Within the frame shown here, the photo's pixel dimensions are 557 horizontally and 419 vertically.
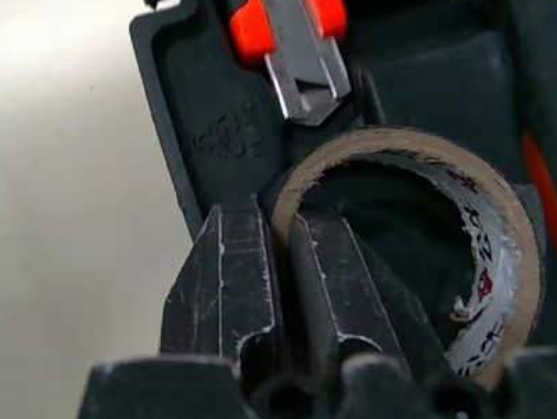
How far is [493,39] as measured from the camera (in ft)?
0.42

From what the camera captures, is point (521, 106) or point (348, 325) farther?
point (521, 106)

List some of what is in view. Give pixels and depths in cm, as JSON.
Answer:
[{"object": "black tool case", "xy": [211, 135], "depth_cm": 12.1}, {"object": "tape roll", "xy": [448, 246], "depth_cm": 12.2}]

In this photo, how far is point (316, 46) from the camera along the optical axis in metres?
0.13

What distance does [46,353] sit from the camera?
0.436 feet

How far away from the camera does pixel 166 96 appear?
0.12m

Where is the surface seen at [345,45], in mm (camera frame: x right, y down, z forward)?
(16, -40, 135)

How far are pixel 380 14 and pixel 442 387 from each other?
10.1cm

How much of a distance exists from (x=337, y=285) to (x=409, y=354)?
0.041 ft

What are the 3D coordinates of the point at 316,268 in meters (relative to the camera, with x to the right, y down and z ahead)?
(0.005, 0.008, 0.078)

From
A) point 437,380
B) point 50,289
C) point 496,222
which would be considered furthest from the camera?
point 50,289

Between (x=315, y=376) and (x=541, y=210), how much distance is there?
0.236ft

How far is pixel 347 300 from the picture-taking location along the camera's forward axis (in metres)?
0.07

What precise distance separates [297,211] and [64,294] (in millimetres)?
66

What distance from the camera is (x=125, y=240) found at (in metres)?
0.14

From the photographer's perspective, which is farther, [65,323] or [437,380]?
[65,323]

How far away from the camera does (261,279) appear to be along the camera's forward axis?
7.3 cm

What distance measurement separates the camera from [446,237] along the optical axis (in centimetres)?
12.2
